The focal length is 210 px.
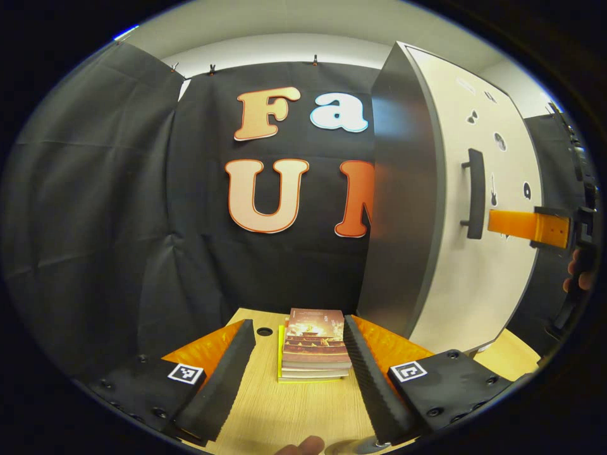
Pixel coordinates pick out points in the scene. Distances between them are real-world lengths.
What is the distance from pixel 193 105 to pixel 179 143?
0.771 ft

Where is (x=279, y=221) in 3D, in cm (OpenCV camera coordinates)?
(-8.5, -2.5, 73.2)

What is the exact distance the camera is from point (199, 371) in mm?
61

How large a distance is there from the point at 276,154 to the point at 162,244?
0.579 m

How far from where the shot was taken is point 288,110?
70.2 centimetres

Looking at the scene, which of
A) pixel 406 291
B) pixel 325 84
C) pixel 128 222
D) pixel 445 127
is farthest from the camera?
pixel 325 84

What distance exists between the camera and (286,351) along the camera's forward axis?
1.274ft

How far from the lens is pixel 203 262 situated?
2.559 ft

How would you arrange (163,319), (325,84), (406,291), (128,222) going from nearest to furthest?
(406,291)
(128,222)
(163,319)
(325,84)

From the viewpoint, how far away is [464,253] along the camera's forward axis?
0.231 meters

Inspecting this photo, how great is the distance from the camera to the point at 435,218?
0.793ft

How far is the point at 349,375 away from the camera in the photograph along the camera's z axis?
0.400 metres

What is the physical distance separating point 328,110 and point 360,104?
0.145 metres

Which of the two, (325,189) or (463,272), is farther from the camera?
(325,189)

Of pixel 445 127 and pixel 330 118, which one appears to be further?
pixel 330 118

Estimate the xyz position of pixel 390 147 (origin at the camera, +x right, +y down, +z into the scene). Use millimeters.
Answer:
(206, -216, 420)

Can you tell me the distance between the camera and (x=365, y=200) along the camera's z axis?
695 millimetres

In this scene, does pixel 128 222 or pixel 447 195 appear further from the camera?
pixel 128 222

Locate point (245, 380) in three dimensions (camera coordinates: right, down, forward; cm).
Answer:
(-14.4, 43.4, 35.3)

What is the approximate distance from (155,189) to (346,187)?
2.325 feet

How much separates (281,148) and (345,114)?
12.11 inches

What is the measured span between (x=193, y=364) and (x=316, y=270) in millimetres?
686

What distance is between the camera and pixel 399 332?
28.3 cm
